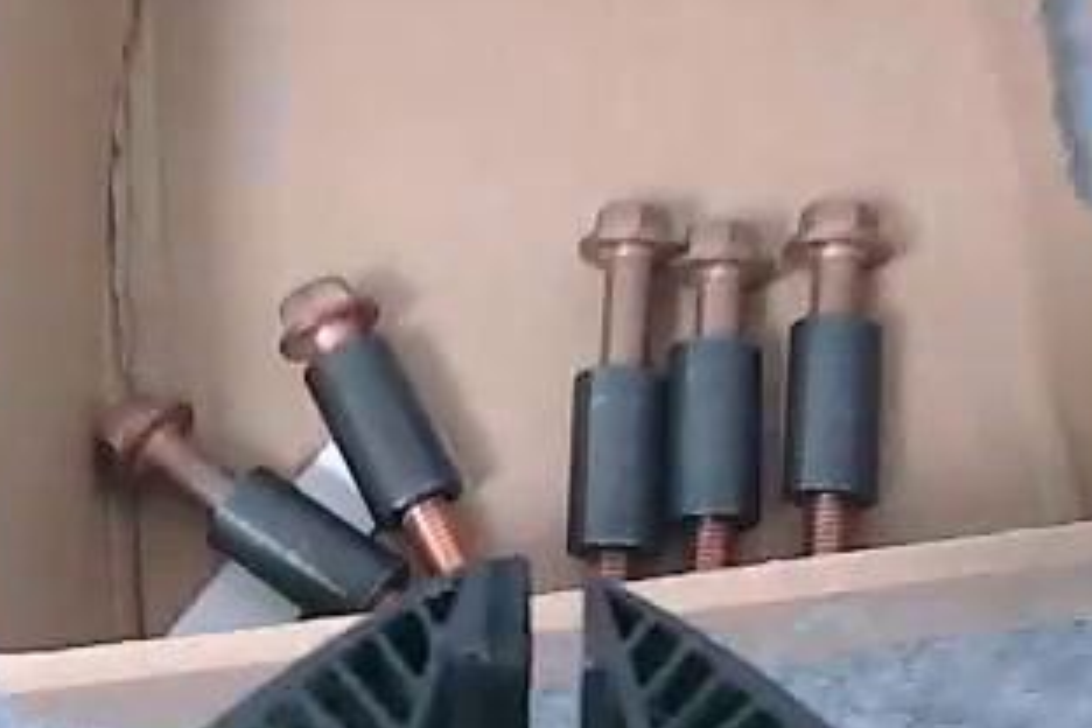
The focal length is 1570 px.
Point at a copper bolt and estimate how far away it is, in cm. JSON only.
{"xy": [148, 449], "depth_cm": 29.9}
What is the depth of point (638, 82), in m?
0.334
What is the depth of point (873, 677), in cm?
29.5
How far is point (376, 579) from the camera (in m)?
0.288
